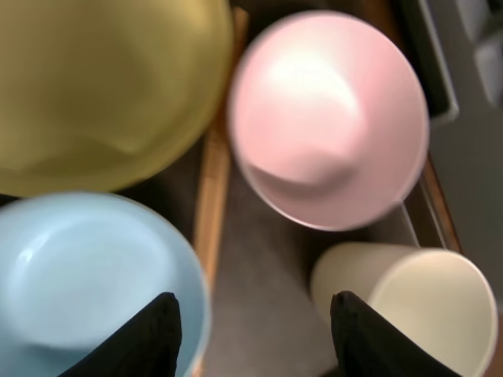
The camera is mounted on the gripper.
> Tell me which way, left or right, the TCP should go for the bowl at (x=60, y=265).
Left.
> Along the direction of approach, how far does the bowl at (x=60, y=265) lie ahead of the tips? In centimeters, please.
About 8.5 cm.
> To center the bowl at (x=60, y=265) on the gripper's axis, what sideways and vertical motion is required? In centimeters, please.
Left by 11.1 cm / down by 5.3 cm.
